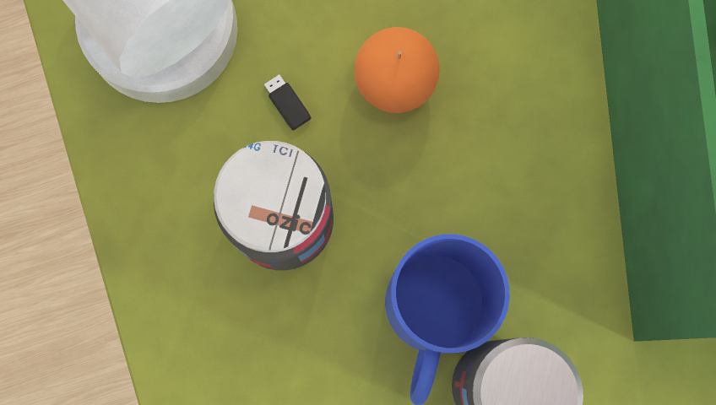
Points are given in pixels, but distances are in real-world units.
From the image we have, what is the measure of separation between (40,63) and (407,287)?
908 millimetres

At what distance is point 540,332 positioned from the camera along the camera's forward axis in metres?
0.652

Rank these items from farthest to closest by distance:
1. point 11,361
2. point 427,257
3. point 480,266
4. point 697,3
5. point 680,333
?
point 11,361
point 427,257
point 480,266
point 680,333
point 697,3

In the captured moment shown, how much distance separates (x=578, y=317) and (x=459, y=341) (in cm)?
9.1

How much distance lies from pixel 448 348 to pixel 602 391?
16.2 cm

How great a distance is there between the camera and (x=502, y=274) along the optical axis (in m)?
0.557

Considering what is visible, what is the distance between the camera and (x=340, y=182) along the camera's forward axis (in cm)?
67.0

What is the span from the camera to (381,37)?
0.636 meters

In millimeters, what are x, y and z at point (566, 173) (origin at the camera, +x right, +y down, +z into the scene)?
(158, -22, 673)

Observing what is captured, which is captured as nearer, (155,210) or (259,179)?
(259,179)

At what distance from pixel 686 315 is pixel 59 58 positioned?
1.607ft

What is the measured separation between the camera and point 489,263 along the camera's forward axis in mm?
577

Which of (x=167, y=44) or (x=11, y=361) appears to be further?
(x=11, y=361)

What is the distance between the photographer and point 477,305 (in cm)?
65.1

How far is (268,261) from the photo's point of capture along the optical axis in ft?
1.930

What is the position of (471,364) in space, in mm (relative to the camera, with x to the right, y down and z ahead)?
(73, 104, 569)

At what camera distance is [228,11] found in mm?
657
